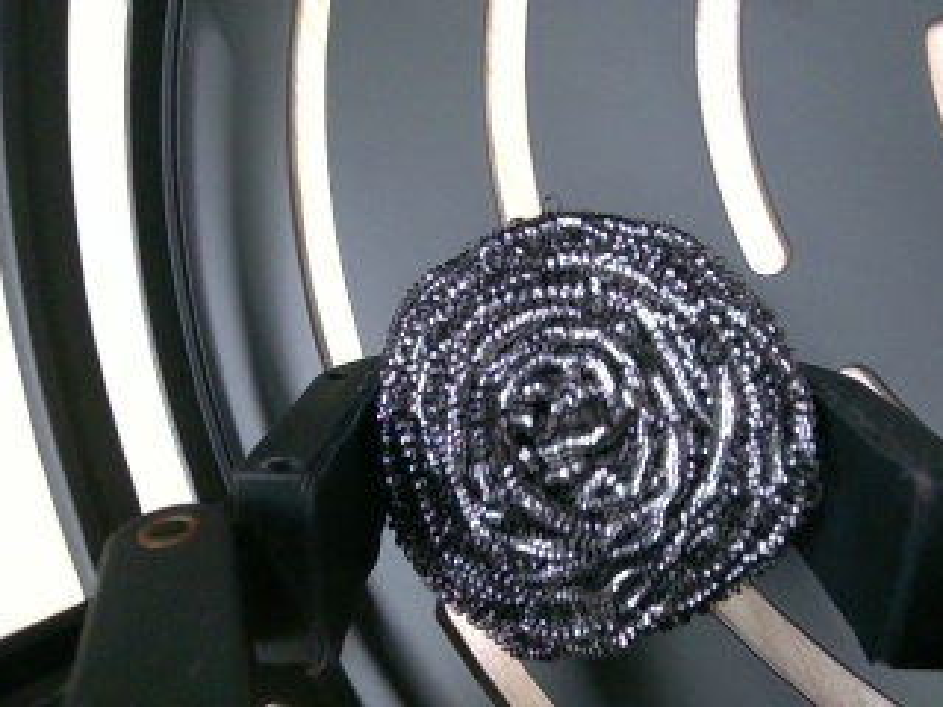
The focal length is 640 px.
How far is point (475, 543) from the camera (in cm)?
6.5
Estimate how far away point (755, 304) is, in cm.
6.8
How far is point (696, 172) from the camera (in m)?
0.12
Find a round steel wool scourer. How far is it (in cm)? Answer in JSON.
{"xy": [599, 402], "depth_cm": 6.4}
